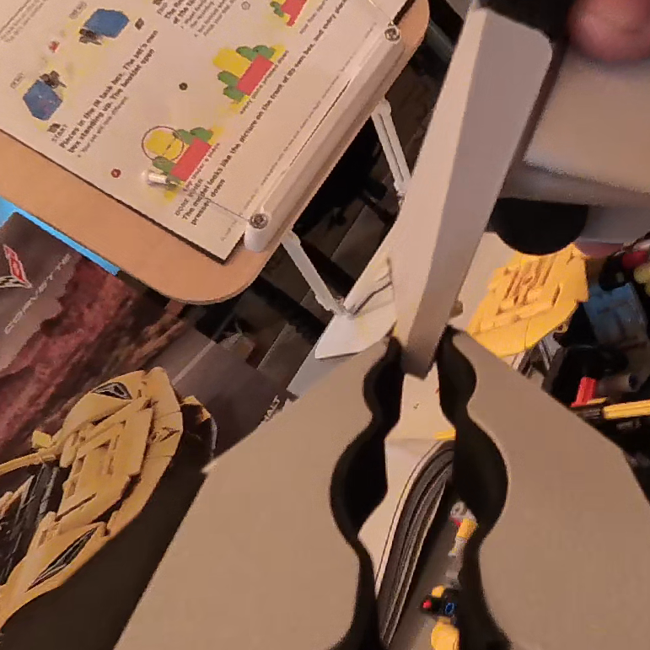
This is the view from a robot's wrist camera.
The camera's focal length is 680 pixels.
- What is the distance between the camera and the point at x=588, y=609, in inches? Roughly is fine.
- I'd estimate 3 in.
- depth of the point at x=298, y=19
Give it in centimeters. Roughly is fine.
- The camera is 58 cm from the point at x=298, y=19.
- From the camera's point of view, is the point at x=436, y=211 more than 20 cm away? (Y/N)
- N
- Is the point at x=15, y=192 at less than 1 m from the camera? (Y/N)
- Y
